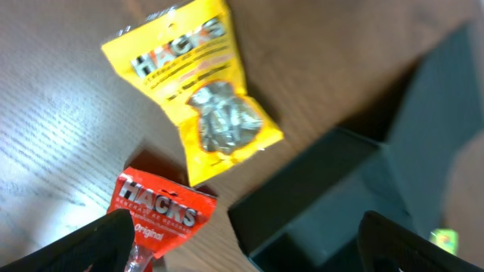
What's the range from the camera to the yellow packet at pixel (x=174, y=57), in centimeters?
21.6
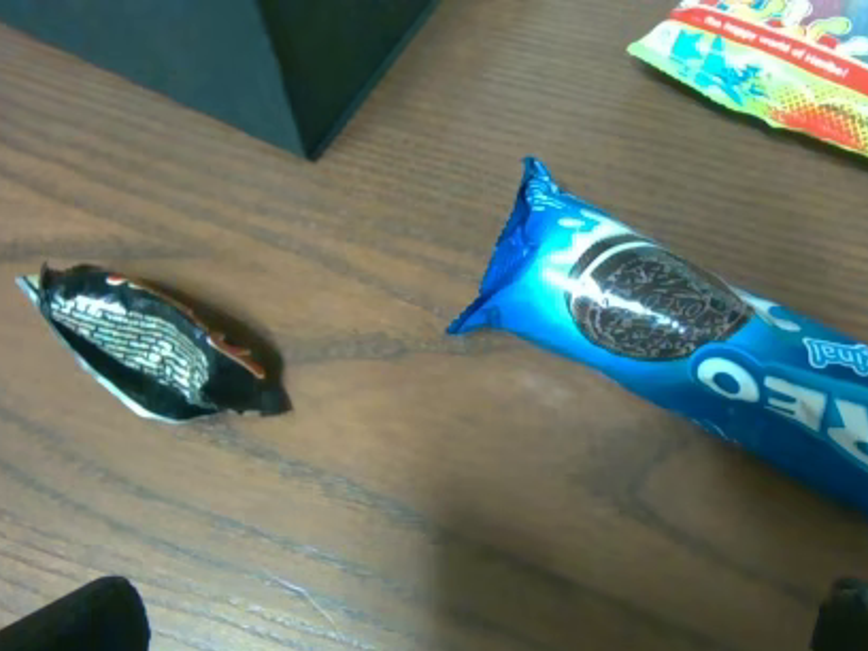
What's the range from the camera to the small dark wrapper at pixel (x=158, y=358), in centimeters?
19.1
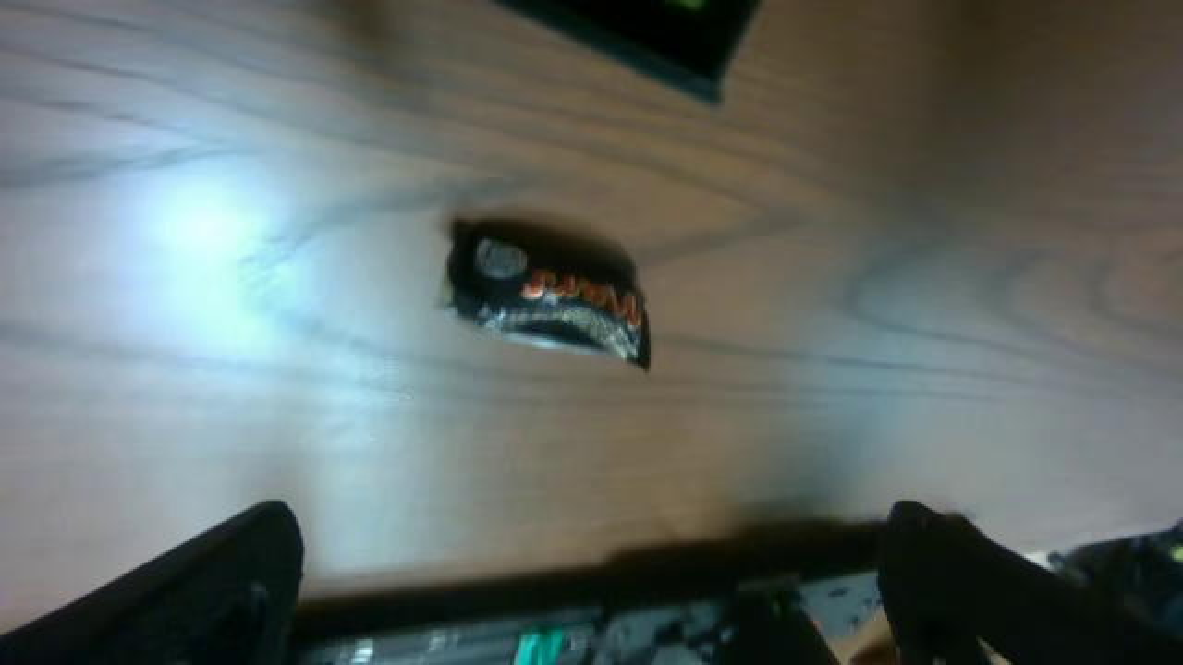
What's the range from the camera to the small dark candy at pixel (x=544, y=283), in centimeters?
19.1
